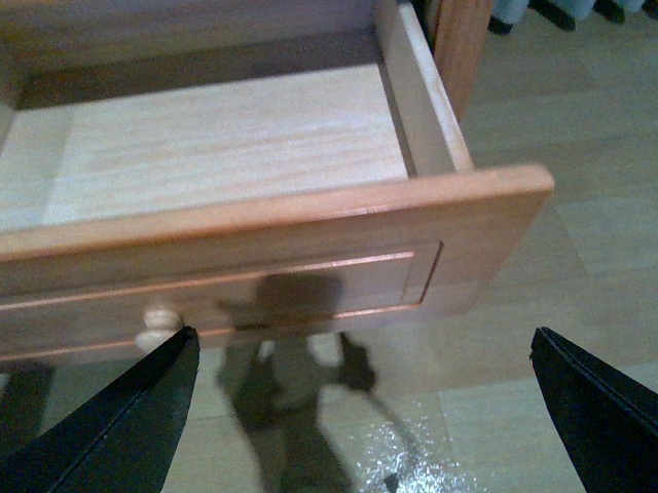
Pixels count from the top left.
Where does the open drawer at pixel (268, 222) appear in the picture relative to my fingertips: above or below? The open drawer at pixel (268, 222) appears above the fingertips in the picture.
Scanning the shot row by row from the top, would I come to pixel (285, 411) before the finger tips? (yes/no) No.
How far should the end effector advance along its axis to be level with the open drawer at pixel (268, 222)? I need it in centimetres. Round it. 7 cm more.
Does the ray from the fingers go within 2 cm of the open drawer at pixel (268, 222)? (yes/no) No
